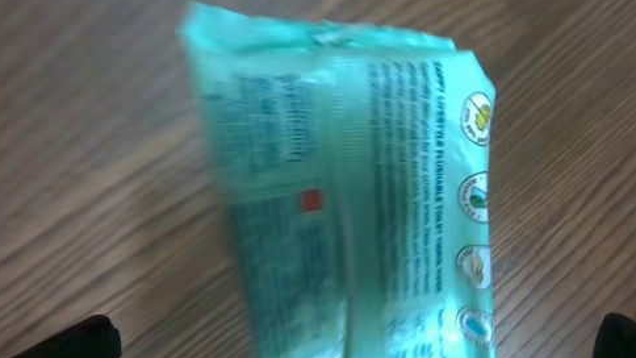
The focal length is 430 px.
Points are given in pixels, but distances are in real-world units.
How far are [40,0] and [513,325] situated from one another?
0.923 ft

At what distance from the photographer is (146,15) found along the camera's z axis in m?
0.197

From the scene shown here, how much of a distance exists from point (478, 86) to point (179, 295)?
0.558 feet

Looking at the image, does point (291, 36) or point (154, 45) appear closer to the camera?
point (291, 36)

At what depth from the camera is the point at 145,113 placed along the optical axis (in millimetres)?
200

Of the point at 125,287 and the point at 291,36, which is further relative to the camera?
the point at 125,287

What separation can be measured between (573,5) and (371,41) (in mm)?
182

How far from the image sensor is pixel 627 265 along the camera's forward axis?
0.776 feet

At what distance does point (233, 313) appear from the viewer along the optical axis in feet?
0.696

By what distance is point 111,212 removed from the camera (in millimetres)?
202

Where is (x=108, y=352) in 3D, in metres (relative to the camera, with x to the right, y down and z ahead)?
(-0.046, 0.038, 0.095)

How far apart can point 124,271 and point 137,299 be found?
0.58 inches

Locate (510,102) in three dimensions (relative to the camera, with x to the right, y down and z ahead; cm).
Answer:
(10.2, -4.1, 22.0)

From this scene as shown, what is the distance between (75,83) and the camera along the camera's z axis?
0.642 ft

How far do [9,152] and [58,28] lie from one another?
0.191 ft

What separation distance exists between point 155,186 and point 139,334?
2.84 inches

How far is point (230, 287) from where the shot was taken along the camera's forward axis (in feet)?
0.694

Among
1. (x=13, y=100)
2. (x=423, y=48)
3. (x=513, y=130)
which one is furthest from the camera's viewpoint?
(x=513, y=130)

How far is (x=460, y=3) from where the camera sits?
0.213 m

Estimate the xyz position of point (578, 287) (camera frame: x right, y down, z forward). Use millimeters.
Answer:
(150, 62, 234)

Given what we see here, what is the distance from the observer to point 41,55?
0.193 metres

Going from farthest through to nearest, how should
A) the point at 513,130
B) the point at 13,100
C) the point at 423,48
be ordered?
the point at 513,130 → the point at 13,100 → the point at 423,48

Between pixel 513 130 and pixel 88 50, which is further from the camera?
pixel 513 130
